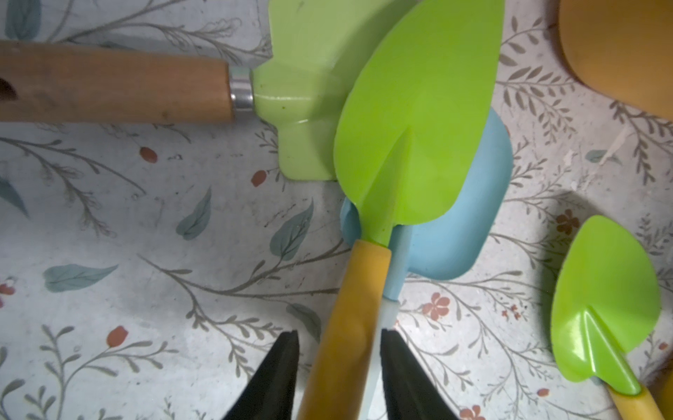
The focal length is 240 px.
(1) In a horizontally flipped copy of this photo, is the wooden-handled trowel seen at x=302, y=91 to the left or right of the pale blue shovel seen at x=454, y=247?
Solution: right
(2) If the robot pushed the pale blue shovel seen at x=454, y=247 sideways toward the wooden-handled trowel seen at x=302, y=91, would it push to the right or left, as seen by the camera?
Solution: left
